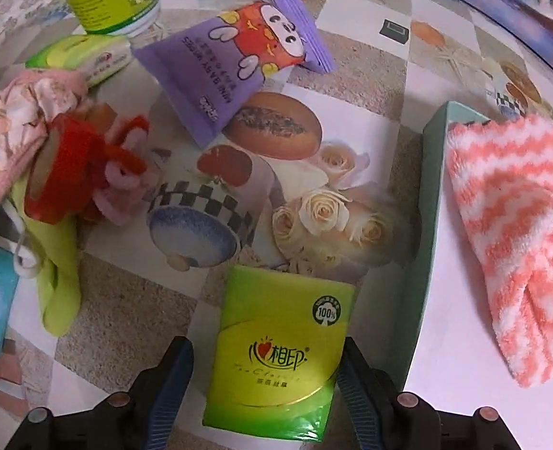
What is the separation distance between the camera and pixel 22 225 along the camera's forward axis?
126mm

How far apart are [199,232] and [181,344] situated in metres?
0.05

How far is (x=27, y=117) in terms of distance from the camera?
98mm

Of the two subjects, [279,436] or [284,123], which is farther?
[284,123]

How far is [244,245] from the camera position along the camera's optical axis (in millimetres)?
128

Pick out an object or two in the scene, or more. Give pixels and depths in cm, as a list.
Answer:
- green tissue pack (279, 353): 9.3 cm

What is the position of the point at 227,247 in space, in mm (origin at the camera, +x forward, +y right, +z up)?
(127, -22, -10)

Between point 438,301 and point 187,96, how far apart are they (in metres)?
0.15

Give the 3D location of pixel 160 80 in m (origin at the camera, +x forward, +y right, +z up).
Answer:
(0.120, -0.053, 0.070)

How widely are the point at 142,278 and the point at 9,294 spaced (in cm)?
8.8

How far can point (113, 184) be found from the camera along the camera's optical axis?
10.8 centimetres

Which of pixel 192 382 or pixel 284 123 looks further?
pixel 284 123

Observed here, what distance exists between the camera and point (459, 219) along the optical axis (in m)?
0.13

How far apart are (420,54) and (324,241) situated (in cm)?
15.8

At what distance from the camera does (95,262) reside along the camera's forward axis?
0.12 metres

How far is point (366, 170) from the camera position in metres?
0.14

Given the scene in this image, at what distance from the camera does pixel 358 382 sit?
0.08 meters
